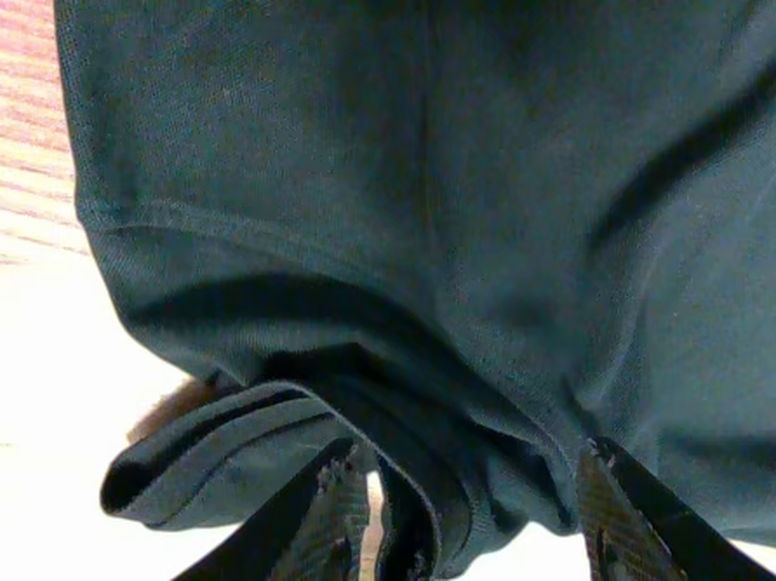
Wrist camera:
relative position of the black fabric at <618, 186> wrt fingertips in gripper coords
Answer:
0.043 m right, then 0.021 m up, then 0.088 m forward
